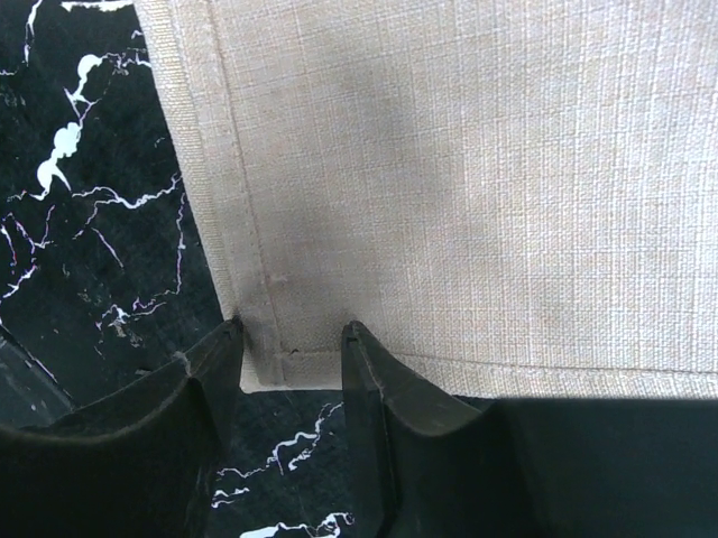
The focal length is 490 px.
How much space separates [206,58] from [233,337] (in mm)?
76

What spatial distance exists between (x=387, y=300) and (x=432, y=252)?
0.064ft

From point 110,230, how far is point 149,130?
1.57 inches

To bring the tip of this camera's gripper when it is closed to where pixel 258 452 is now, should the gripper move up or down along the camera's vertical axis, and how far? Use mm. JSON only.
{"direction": "down", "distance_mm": 52}

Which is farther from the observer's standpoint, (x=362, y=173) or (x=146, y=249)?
(x=146, y=249)

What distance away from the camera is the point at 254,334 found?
6.14 inches

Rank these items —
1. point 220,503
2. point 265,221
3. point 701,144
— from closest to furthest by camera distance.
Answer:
1. point 701,144
2. point 265,221
3. point 220,503

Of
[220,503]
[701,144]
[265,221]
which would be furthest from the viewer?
[220,503]

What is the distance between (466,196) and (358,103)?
1.43 inches

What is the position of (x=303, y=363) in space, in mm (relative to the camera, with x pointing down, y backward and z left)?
(31, -156, 18)

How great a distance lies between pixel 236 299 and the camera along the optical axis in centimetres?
15.3

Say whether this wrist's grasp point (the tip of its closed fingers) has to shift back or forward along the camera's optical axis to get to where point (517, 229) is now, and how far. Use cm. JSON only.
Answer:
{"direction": "back", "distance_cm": 2.0}

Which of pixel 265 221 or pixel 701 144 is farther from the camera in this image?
pixel 265 221

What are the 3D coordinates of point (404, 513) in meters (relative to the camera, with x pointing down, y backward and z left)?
(0.031, -0.062, -0.006)

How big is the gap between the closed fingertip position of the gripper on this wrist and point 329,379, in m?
0.022

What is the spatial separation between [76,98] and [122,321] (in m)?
0.080

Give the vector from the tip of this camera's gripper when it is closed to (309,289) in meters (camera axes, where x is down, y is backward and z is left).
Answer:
(-0.013, 0.001, -0.007)

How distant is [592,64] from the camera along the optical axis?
0.368ft

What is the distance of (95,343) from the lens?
182mm

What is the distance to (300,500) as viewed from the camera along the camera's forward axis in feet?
0.621

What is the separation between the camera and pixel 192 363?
101 millimetres

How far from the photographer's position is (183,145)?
13.8 cm

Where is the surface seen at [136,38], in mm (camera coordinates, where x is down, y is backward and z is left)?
(-67, -136, 65)

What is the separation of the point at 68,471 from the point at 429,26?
0.112 m

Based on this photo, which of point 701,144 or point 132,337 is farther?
point 132,337

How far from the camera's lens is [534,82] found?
115 millimetres

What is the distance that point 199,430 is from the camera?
0.300ft
